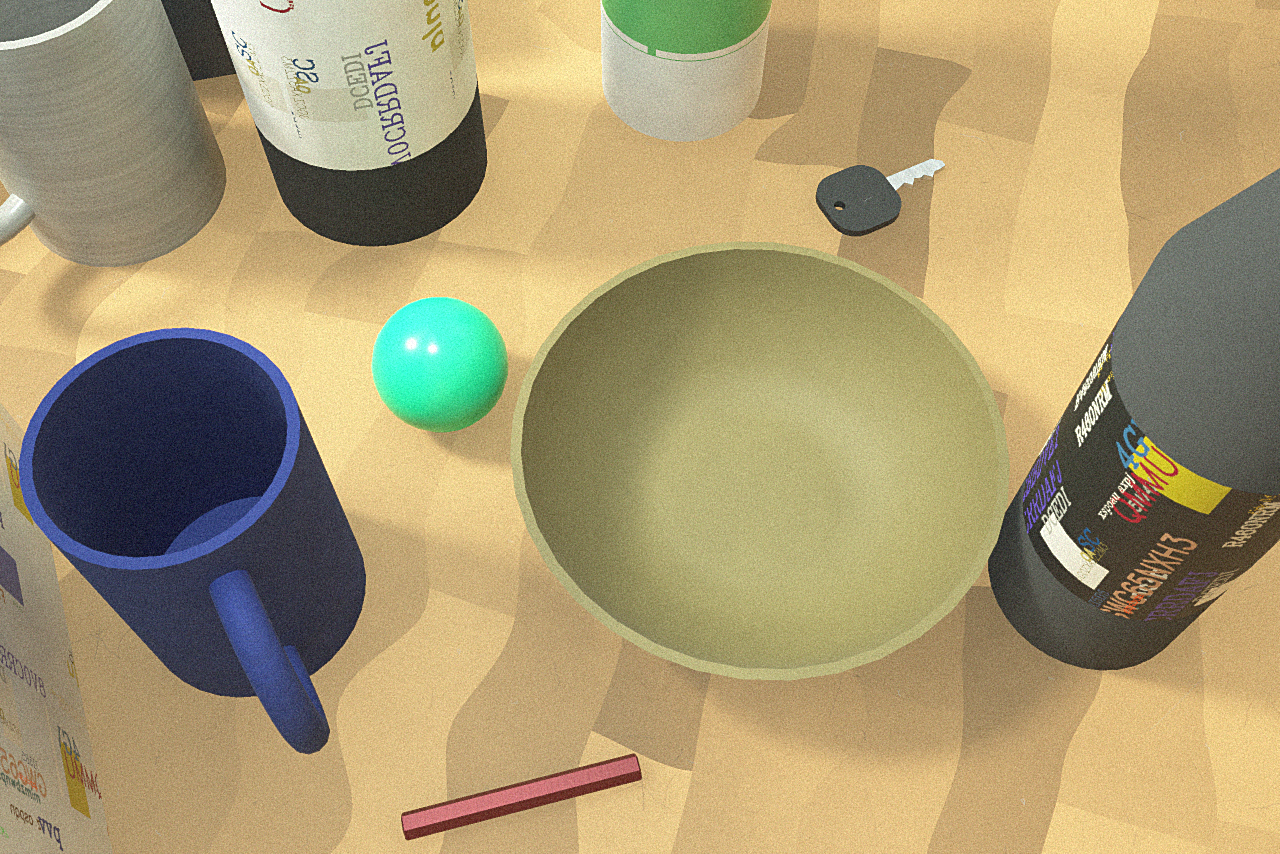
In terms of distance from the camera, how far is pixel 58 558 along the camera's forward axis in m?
0.394

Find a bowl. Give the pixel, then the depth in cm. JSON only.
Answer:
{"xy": [760, 460], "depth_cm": 40.9}

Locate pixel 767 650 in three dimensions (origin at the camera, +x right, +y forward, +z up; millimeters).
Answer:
(36, 364, -62)

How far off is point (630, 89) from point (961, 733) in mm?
247

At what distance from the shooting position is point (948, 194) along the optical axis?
468 mm

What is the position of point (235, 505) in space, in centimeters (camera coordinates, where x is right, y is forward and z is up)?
(-12.4, 39.9, -2.4)

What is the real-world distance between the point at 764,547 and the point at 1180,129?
23.7 cm

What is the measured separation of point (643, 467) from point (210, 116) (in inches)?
8.55

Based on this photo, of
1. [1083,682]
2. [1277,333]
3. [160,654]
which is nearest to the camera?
[1277,333]

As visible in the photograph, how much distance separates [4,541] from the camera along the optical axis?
35.1 centimetres

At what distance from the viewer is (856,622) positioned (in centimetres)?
37.0

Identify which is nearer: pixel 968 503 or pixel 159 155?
pixel 968 503

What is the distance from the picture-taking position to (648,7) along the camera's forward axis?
427mm

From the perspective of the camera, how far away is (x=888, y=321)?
1.319 ft

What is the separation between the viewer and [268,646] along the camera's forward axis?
0.983ft

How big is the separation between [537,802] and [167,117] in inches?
9.52

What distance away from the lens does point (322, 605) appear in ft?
1.164

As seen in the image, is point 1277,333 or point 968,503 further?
point 968,503
